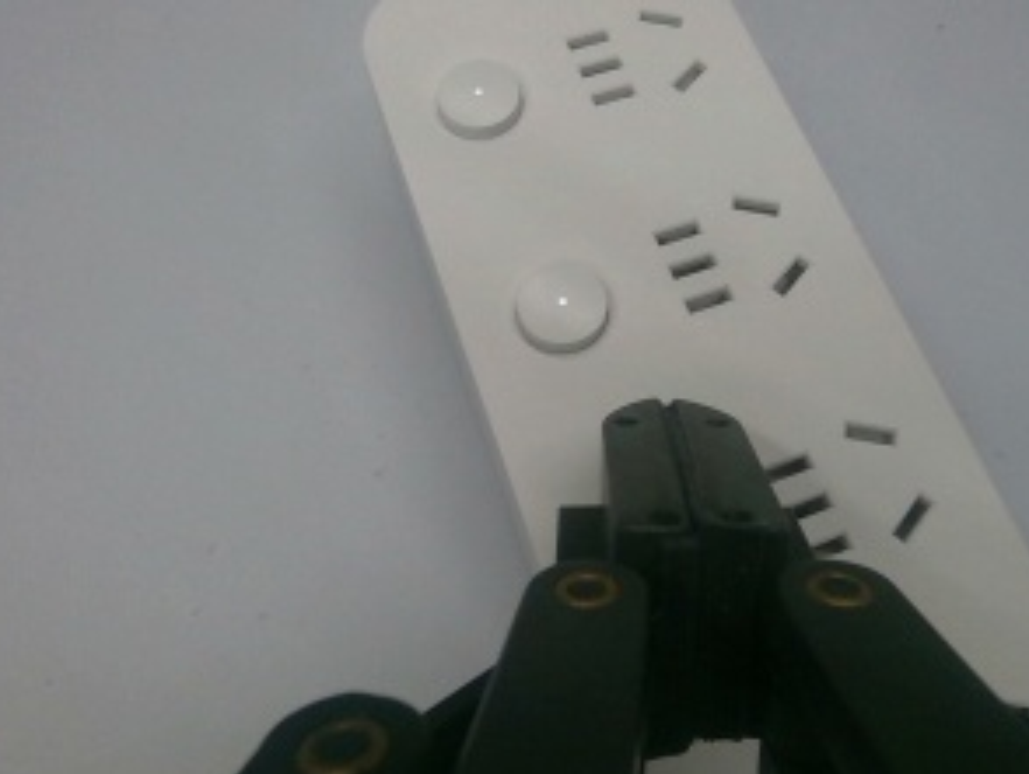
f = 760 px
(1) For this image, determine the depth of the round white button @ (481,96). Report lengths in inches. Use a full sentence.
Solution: Seen from the camera, the round white button @ (481,96) lies at a depth of 5.1 inches.
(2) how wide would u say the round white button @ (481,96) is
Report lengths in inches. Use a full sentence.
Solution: Side to side, the width of the round white button @ (481,96) is about 0.6 inches.
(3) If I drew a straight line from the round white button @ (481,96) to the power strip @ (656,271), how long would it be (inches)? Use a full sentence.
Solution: The real-world distance between the round white button @ (481,96) and the power strip @ (656,271) is approximately 1.7 inches.
